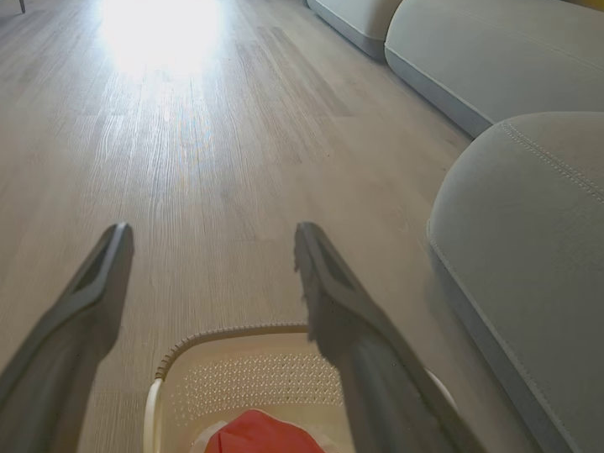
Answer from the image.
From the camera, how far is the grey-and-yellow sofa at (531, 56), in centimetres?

105 centimetres.

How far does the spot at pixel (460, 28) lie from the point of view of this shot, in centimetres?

126 centimetres.

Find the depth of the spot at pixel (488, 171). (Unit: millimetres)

611 millimetres.

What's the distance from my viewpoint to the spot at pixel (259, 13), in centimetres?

233 centimetres.

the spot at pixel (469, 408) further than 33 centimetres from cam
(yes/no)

Yes.

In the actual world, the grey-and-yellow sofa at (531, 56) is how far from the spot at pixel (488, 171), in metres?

0.62 metres.

